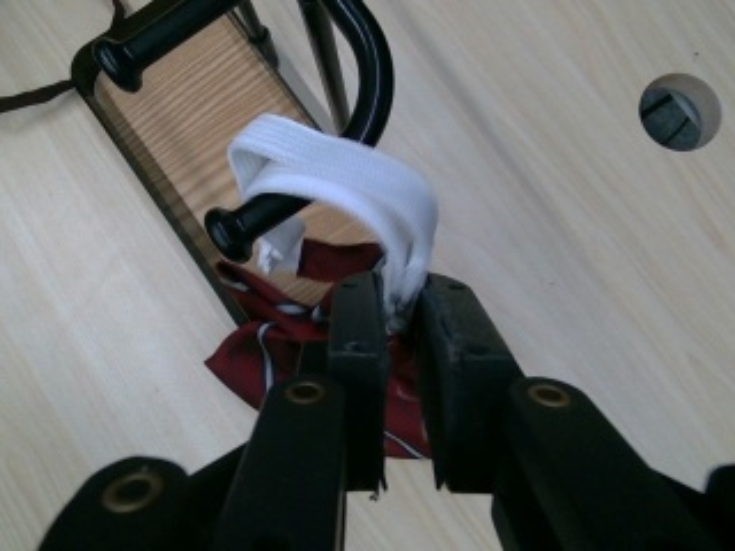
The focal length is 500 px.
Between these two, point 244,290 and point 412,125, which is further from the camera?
point 412,125

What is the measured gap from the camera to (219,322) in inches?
11.40

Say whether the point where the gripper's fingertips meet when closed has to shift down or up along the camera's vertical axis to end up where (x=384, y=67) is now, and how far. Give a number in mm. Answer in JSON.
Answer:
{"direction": "up", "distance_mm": 50}

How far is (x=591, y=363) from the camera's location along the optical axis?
0.293 metres

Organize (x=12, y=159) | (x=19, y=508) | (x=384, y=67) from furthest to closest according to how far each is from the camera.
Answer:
1. (x=12, y=159)
2. (x=19, y=508)
3. (x=384, y=67)

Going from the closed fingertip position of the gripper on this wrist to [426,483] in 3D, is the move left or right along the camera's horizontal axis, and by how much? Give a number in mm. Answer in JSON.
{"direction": "right", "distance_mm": 29}

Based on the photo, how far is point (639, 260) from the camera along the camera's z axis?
300mm

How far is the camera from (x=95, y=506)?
0.052 m

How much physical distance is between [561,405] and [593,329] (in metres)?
0.251

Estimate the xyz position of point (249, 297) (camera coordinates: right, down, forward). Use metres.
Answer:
(-0.066, 0.012, 0.277)

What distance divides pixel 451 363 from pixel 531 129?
0.267 meters

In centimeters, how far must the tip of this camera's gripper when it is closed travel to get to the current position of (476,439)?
4.2

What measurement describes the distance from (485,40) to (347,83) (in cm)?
9.0

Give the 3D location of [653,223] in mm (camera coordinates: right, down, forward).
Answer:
(170, -31, 302)

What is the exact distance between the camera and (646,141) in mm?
307

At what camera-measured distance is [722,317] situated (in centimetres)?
29.7

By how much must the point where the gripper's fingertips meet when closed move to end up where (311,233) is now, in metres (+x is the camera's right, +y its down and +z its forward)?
(-0.037, -0.033, 0.173)

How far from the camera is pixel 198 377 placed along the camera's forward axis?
28.6 cm

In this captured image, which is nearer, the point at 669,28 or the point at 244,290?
the point at 244,290

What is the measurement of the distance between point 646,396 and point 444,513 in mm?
134

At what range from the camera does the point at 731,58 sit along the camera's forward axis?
313 millimetres

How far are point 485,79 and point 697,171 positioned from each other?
0.454ft

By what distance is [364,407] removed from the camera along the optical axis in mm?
76

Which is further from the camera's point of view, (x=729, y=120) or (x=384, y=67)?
(x=729, y=120)

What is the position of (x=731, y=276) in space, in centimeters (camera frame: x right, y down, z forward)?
(21.4, 0.1, 30.0)

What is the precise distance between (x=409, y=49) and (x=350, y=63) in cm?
3.8

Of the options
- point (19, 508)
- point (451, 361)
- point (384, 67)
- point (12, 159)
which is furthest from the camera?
point (12, 159)
